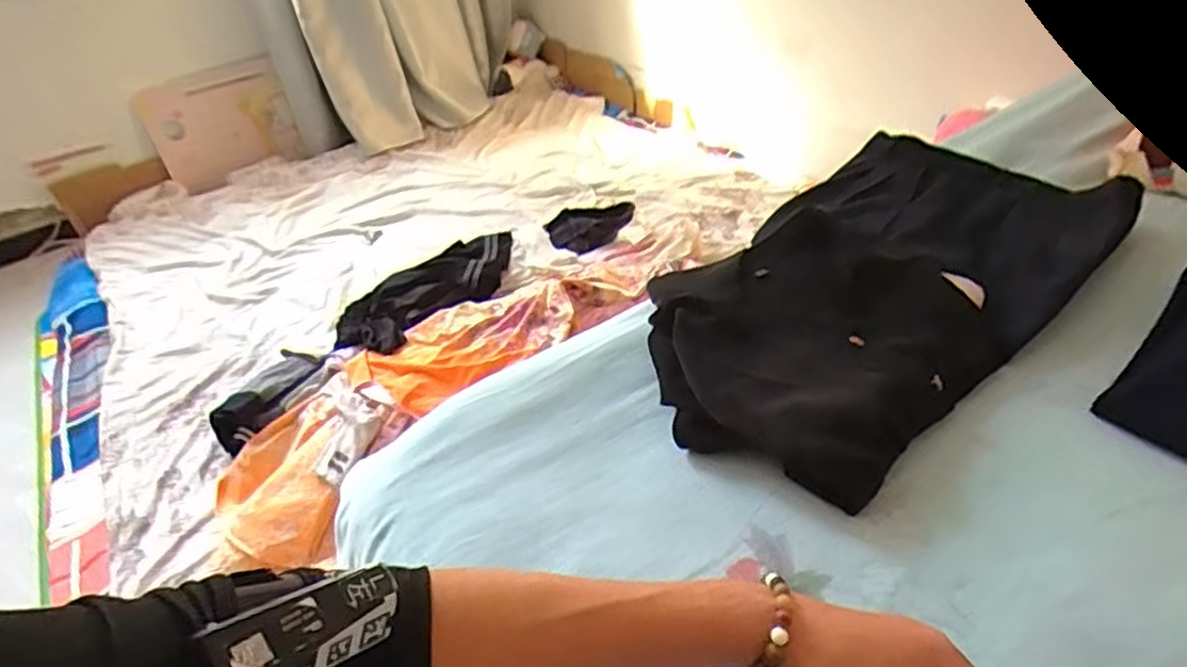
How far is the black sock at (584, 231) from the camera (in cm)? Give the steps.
Endpoints: (544, 227), (633, 215)
True size ≈ 21.4 cm
Apparent size = sqrt((633 - 544)^2 + (227 - 215)^2) = 90 px
Focal length ≈ 690 px
Distance from the camera = focal length * true size / apparent size = 690 * 21.4 / 90 = 164.1 cm
